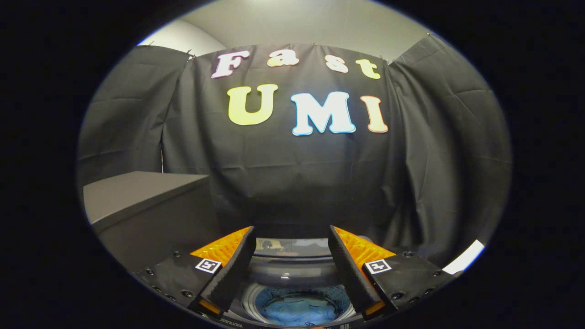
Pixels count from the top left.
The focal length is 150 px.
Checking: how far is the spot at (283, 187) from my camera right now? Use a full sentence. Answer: From the viewpoint of this photo, the spot at (283, 187) is 80.2 cm away.
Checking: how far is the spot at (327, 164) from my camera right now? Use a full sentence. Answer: From the viewpoint of this photo, the spot at (327, 164) is 79.4 cm away.
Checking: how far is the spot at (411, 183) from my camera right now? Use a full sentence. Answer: From the viewpoint of this photo, the spot at (411, 183) is 65.3 cm away.
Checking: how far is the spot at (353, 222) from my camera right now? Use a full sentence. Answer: From the viewpoint of this photo, the spot at (353, 222) is 83.5 cm away.
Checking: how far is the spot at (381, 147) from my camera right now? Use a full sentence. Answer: From the viewpoint of this photo, the spot at (381, 147) is 81.1 cm away.
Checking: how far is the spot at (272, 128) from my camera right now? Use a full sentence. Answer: From the viewpoint of this photo, the spot at (272, 128) is 80.9 cm away.
